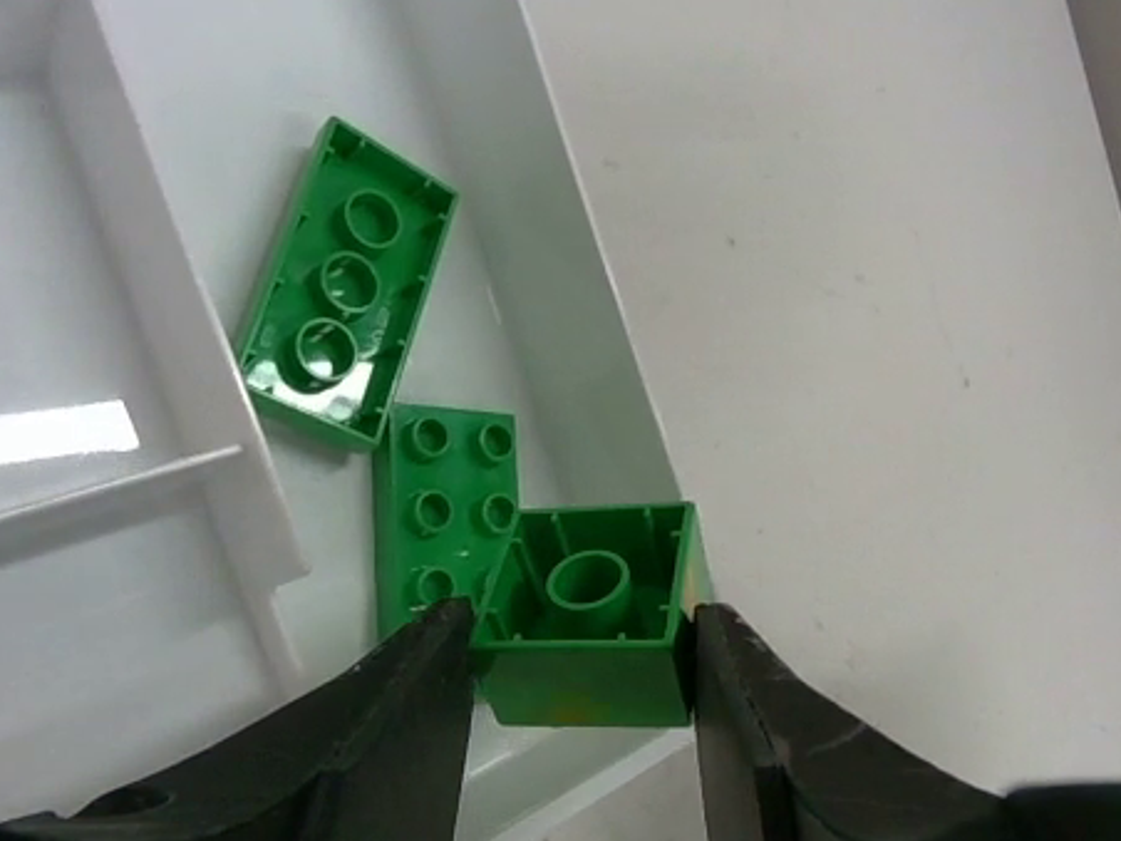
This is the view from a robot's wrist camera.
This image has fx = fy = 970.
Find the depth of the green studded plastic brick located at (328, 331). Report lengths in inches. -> I'd say 7.8in.
